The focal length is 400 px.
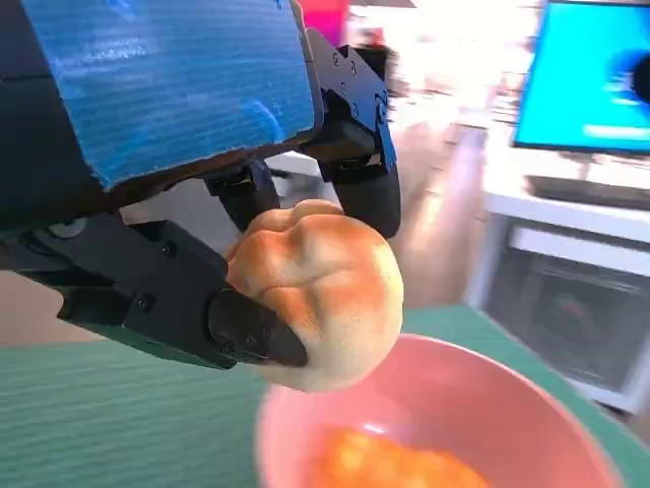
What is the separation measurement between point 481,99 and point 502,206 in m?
3.635

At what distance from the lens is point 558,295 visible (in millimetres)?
1202

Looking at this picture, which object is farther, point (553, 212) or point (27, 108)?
point (553, 212)

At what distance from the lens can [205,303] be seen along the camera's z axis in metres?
0.091

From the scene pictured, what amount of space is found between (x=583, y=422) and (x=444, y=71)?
450.1 cm

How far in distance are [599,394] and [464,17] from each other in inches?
158.96

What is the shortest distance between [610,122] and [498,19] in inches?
148.06

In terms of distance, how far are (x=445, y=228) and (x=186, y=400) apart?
101.21 inches

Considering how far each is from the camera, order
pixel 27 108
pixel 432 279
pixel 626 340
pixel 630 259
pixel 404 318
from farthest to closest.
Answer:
pixel 432 279
pixel 626 340
pixel 630 259
pixel 404 318
pixel 27 108

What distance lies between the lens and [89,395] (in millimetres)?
350

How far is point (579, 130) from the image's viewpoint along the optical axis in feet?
3.240

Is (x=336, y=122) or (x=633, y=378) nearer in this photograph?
(x=336, y=122)

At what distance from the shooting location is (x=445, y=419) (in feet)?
1.024

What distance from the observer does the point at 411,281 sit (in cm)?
197.3

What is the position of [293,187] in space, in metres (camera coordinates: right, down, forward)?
(-0.102, -0.196, 1.331)

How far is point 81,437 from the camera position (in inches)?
12.20

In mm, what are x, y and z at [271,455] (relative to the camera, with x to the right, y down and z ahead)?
(-29, 115, 217)

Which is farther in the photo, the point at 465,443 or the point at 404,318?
the point at 404,318

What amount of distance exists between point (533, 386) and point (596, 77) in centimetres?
97.6

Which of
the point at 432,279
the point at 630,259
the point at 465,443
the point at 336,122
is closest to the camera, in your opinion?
the point at 336,122

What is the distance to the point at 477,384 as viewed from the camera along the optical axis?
0.301 metres

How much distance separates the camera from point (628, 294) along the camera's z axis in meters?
1.123

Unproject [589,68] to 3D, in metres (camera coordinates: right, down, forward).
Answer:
(0.633, -0.423, 0.939)
